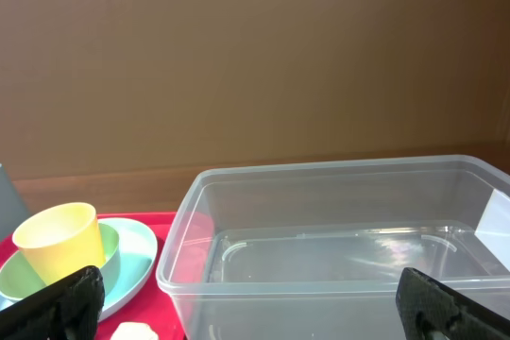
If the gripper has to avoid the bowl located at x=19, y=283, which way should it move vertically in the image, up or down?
Up.
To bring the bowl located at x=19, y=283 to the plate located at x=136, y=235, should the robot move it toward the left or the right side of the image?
Right.
